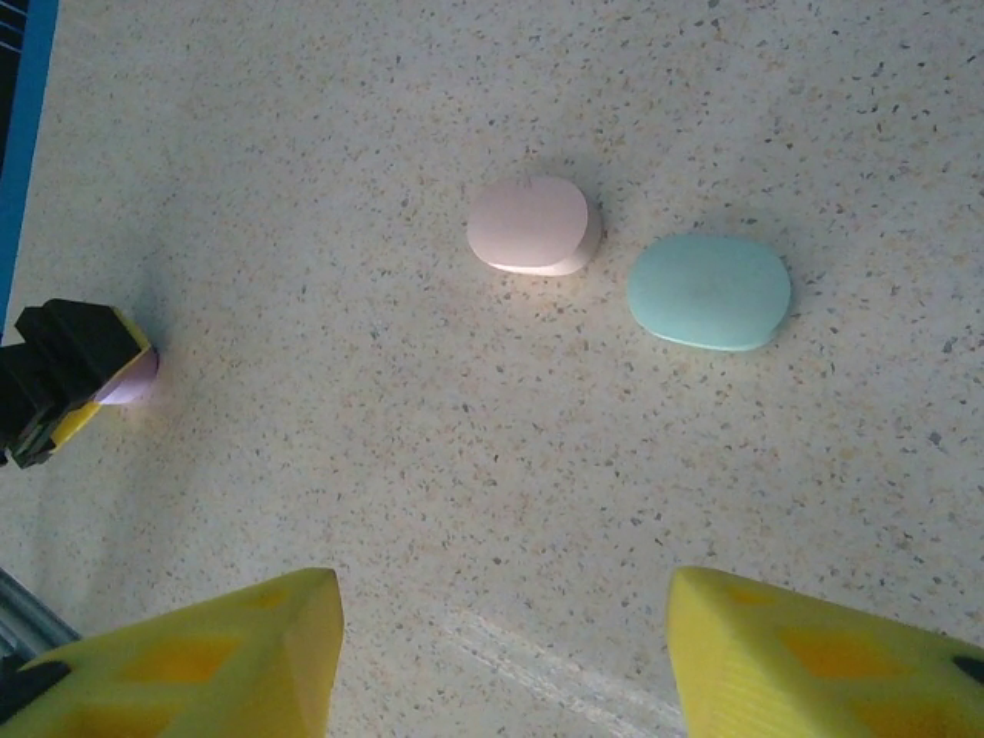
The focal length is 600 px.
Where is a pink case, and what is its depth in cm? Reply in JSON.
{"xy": [528, 226], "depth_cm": 25.9}
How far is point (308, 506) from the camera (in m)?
0.348
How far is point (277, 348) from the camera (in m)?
0.370
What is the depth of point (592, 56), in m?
0.275
